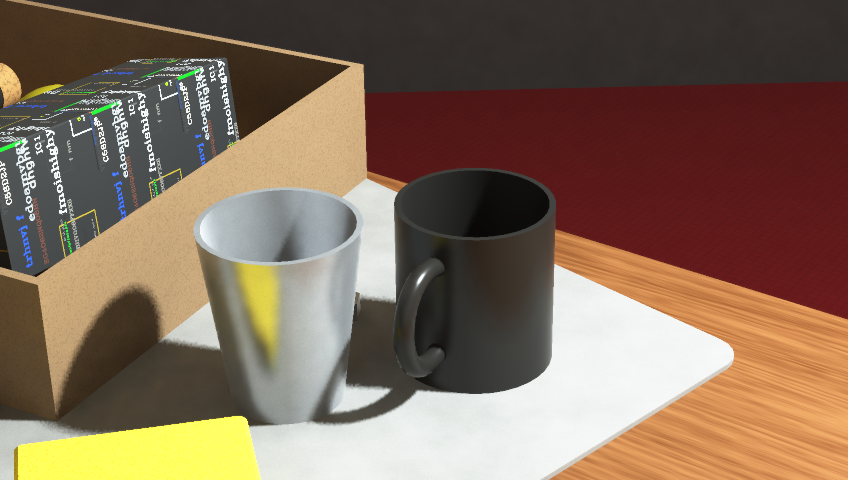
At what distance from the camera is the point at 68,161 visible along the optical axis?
0.86 metres

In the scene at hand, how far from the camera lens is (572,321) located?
0.88 m

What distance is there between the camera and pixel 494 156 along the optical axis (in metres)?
3.08

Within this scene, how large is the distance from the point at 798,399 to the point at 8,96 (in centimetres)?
54.5

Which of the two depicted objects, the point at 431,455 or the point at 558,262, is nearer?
the point at 431,455

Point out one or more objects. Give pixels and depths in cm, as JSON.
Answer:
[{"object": "mug", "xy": [474, 279], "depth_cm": 79.1}]

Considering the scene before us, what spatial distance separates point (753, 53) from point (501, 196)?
259.2 centimetres

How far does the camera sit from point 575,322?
880 millimetres

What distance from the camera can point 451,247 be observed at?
78.5cm

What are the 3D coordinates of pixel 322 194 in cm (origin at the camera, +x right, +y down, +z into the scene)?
(-4.9, -2.2, 80.8)

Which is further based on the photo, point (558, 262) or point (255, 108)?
point (255, 108)

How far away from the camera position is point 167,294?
86.6 cm

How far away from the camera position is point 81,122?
868 mm

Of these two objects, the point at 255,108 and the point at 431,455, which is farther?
the point at 255,108

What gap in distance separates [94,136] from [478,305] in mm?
230

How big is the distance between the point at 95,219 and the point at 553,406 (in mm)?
262

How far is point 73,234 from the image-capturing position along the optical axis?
866mm

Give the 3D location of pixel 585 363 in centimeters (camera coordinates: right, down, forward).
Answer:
(8.1, 6.2, 84.4)
